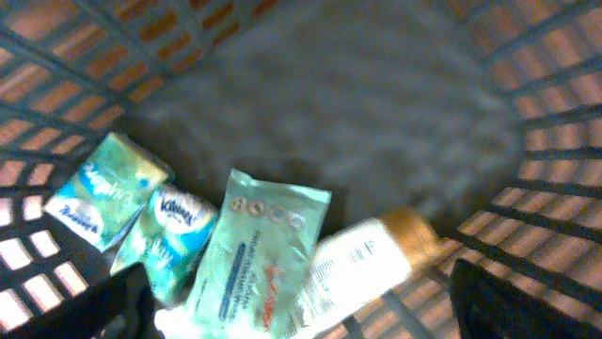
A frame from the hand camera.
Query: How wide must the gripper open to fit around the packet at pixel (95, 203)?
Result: 4.9 cm
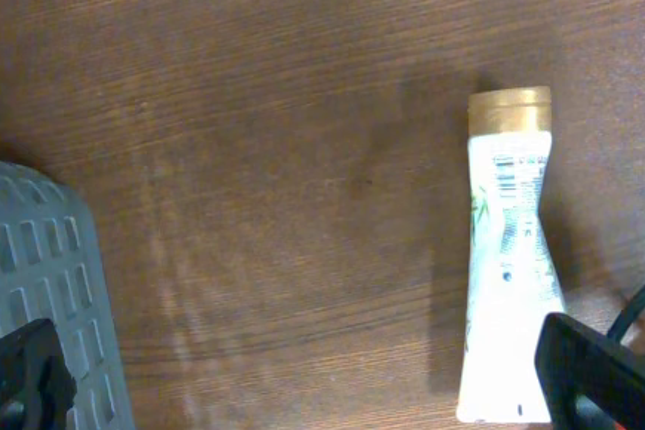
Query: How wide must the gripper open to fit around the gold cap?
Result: 2.6 cm
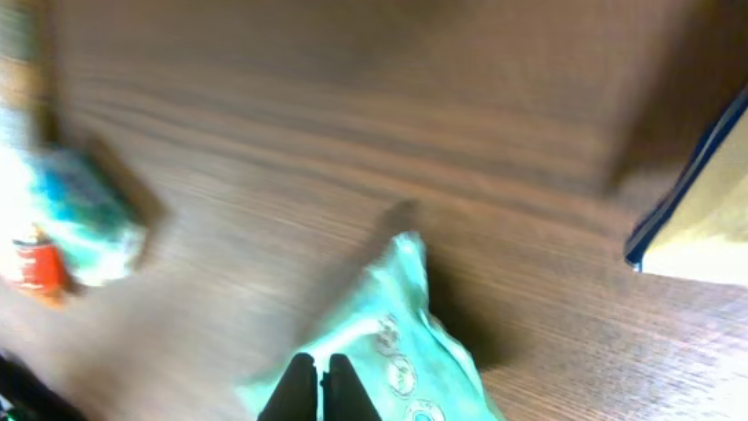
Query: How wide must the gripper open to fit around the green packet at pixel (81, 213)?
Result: 4.7 cm
